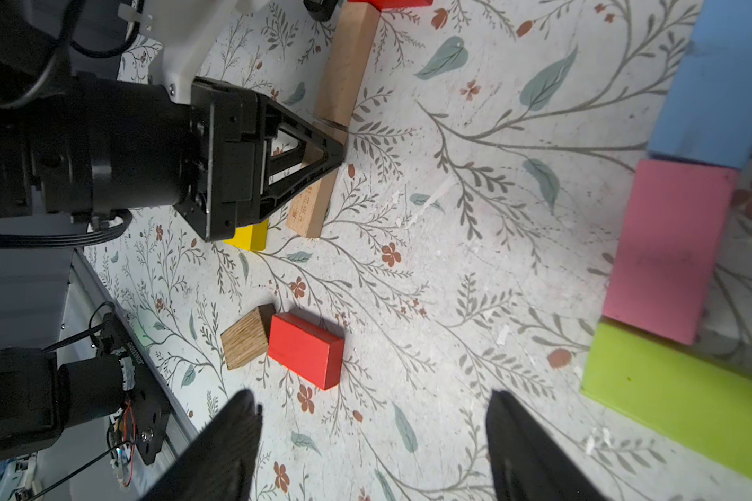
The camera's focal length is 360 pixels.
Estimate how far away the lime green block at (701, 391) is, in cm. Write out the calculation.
Actual size ≈ 3.0 cm
Edges: (681, 443), (713, 362)
Size in pixels = sqrt((713 - 681)^2 + (443 - 362)^2) = 87 px
Distance from the camera = focal length * actual size / size in pixels = 360 * 3.0 / 87 = 12.4 cm
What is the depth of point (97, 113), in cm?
15.6
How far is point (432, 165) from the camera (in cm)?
21.2
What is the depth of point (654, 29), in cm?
15.3
